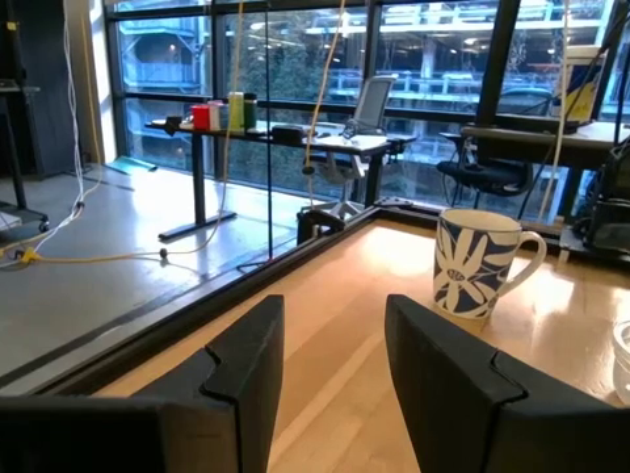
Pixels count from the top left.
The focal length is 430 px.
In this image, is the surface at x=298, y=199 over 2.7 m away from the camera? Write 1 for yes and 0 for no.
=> 1
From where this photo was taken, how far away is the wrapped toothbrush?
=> not in the image
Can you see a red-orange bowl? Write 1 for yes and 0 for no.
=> 0
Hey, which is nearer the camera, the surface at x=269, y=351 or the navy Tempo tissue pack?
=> not in frame
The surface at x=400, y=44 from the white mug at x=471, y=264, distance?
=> approx. 3.09 m
